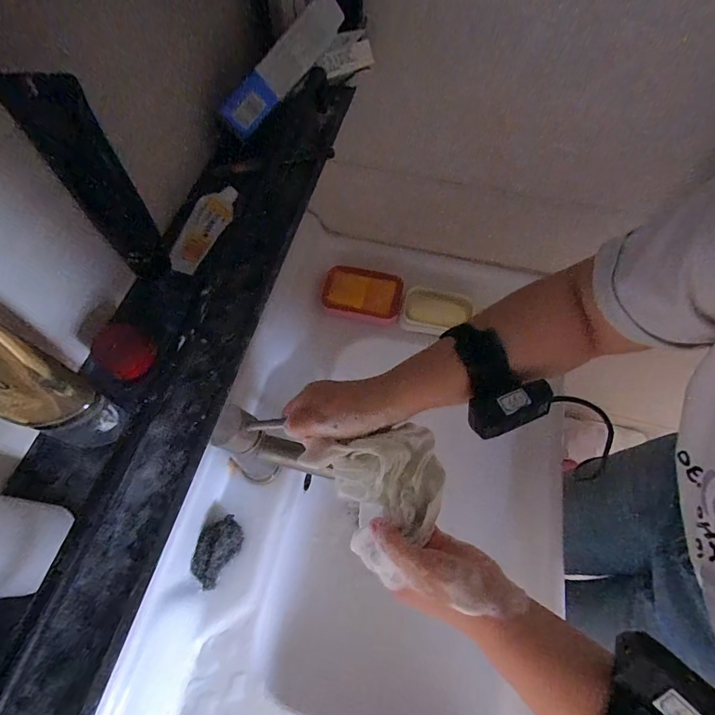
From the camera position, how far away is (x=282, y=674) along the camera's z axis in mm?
453

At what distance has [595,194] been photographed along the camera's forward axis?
1.786ft

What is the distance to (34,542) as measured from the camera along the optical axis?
0.631ft

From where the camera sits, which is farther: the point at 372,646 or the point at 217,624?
the point at 372,646

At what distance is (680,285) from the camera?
0.819ft

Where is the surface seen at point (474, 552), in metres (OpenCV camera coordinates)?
(0.104, 0.173, 0.344)

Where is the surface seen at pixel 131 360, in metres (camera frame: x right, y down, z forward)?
(-0.149, 0.002, 0.256)

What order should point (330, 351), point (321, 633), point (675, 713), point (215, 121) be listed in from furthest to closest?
point (330, 351)
point (321, 633)
point (215, 121)
point (675, 713)

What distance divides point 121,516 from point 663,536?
57.0cm

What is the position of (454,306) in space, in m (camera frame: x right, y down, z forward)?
(0.164, -0.085, 0.659)

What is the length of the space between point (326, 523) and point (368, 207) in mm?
523

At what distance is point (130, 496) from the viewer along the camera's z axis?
0.745 feet

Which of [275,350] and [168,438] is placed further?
[275,350]

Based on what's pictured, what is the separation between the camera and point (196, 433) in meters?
0.247

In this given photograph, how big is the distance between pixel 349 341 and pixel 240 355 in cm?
37.8

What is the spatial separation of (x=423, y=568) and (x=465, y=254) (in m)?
0.525

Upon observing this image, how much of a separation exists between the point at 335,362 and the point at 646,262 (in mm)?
445

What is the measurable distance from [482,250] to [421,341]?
7.42 inches

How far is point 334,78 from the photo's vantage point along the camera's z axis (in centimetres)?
40.5

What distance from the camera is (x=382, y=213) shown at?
0.644m

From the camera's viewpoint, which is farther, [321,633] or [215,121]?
[321,633]

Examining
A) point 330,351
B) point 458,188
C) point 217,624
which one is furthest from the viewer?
point 330,351

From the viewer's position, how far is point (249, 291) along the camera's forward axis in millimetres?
308
